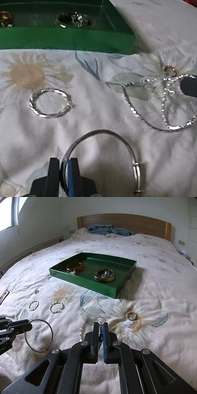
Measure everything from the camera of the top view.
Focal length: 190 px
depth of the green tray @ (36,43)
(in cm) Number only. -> 23.0
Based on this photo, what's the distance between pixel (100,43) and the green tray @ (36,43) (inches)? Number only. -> 3.4
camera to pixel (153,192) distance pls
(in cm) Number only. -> 13.3
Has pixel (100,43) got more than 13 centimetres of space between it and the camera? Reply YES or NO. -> YES
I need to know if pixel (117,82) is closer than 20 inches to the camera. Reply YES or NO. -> YES
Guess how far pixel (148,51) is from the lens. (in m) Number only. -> 0.287
